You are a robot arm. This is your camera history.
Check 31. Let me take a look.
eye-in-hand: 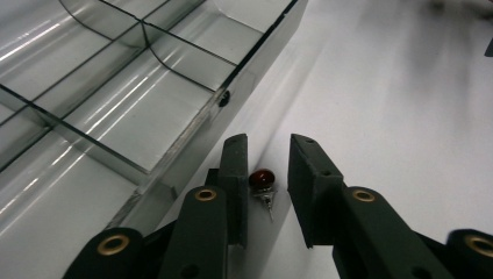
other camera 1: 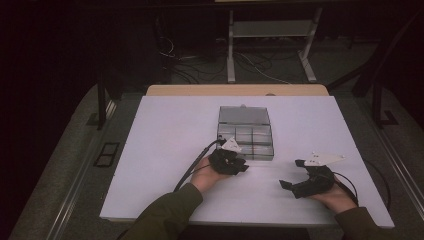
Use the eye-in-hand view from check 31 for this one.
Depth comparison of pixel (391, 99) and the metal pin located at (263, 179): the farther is pixel (391, 99).
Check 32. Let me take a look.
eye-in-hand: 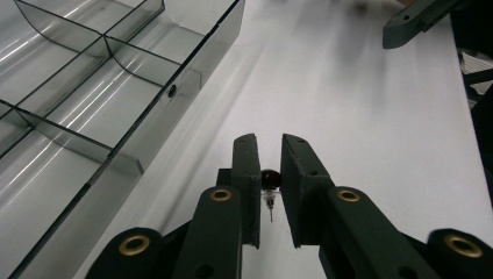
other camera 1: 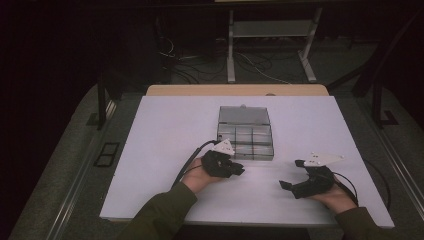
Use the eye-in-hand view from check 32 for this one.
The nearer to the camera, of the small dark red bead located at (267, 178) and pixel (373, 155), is the small dark red bead located at (267, 178).
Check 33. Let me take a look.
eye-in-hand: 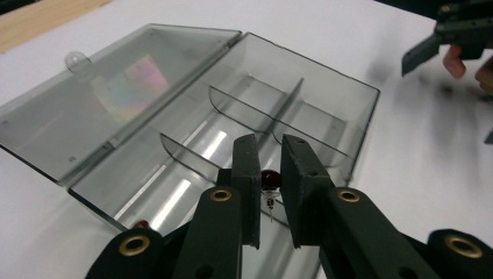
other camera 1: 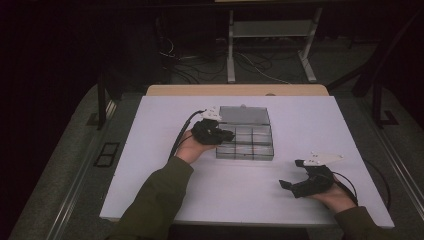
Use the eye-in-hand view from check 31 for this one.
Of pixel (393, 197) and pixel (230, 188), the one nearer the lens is pixel (230, 188).
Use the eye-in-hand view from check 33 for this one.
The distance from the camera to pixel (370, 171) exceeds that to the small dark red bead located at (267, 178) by 11 centimetres.
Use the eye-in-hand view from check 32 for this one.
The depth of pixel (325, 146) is 16 centimetres.
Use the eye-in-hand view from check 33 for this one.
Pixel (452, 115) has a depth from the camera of 26 centimetres.
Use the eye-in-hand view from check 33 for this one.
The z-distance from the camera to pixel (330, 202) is 7 centimetres.
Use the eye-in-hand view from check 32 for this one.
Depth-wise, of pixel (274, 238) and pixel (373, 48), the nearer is pixel (274, 238).
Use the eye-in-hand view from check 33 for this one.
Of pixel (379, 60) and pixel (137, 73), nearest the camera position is pixel (137, 73).
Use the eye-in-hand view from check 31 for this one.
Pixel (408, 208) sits 12 centimetres from the camera.
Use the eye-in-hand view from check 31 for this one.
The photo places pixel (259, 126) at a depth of 13 centimetres.
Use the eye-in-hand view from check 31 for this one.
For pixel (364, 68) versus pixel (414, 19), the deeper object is pixel (414, 19).
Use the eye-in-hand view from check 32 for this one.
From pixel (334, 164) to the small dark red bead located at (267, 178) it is 7 centimetres.
